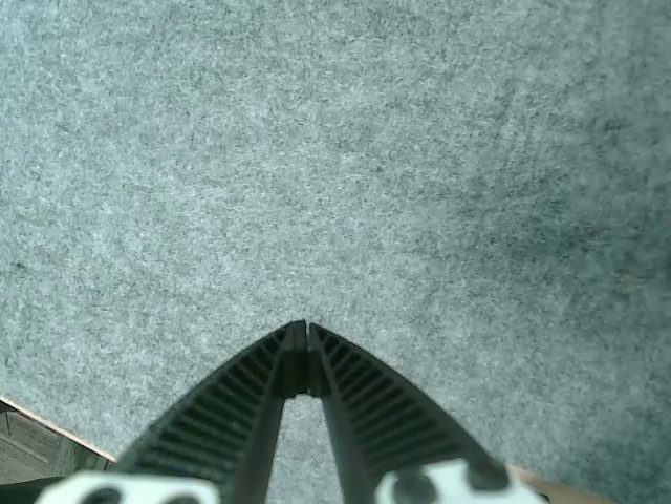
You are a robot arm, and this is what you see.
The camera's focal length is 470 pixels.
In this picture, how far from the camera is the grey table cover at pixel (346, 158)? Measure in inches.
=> approximately 8.8 inches
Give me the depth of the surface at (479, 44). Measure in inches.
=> approximately 8.1 inches
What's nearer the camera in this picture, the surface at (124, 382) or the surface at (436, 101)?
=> the surface at (436, 101)
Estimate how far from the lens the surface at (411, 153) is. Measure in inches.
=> approximately 8.5 inches
